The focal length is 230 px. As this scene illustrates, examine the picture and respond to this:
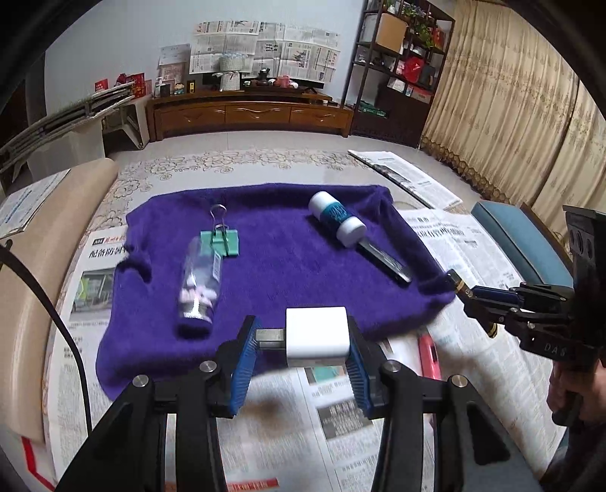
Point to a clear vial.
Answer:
[199,288]

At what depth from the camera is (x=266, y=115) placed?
1.681 metres

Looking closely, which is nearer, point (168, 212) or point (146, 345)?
point (146, 345)

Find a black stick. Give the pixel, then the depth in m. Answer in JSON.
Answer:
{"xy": [386, 261], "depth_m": 0.261}

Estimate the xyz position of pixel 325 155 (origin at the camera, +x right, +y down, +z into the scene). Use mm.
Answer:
(61, -248, 494)

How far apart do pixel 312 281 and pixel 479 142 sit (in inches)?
101.00

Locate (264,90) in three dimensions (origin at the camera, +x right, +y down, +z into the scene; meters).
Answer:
(-0.280, -1.418, 1.507)

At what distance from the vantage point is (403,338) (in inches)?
8.33

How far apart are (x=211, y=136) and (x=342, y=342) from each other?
1.980 m

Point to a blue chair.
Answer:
(519,242)

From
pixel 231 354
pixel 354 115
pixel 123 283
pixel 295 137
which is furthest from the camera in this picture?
pixel 354 115

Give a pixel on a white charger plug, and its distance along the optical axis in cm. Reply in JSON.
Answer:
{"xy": [316, 337], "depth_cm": 9.8}

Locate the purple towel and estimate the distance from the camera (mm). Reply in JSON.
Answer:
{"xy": [288, 273], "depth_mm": 242}

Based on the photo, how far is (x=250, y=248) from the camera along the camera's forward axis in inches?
10.11

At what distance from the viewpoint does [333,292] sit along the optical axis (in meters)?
0.234

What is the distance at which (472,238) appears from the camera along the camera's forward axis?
37.6cm

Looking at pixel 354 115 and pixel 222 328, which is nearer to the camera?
pixel 222 328

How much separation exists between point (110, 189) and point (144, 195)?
0.108m

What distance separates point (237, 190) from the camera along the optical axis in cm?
28.2

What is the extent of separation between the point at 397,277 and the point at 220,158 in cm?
39.4

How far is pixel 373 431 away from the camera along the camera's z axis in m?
0.148

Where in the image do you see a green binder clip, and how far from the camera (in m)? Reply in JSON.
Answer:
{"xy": [224, 240], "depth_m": 0.240}

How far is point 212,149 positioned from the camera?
56.31 inches
